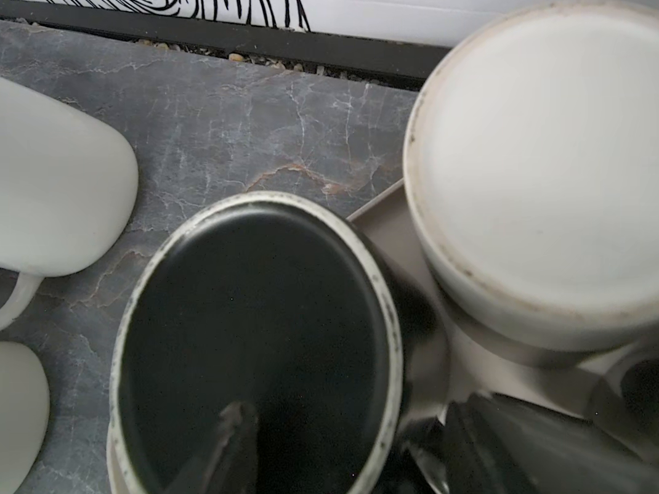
Figure out the distance from the fingertips to the inverted black mug. Answer: Looks like 0.031 metres.
